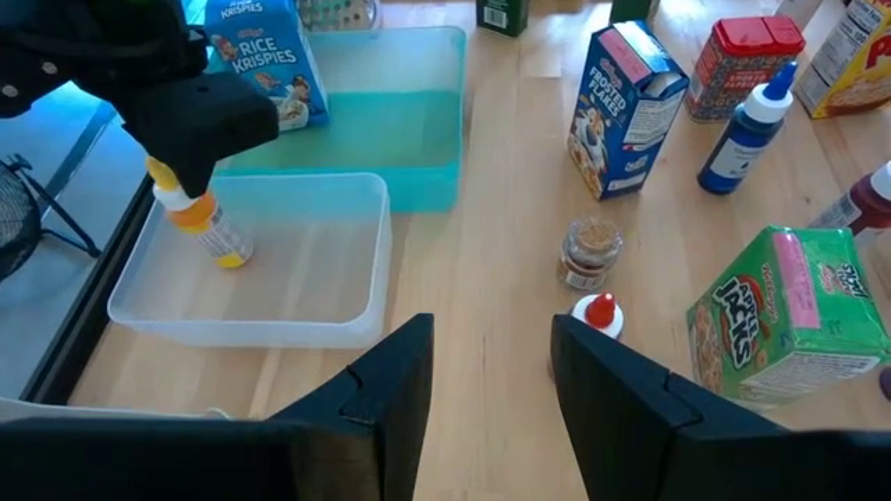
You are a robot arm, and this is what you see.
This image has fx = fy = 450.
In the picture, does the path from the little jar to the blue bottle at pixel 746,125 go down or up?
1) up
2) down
1)
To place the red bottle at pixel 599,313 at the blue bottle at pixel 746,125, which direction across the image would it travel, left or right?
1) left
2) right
2)
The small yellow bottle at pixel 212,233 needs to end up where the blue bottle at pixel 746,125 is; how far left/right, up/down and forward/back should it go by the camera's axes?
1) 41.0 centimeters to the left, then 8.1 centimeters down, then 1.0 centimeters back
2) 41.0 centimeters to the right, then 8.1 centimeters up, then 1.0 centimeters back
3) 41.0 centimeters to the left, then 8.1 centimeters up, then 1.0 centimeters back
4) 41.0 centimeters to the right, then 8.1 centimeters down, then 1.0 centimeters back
2)
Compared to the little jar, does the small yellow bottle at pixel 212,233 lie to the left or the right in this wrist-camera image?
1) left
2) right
1)
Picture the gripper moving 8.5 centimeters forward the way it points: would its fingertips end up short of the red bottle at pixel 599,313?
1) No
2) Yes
2)
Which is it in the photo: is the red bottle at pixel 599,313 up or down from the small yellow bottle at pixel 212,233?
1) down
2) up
1)
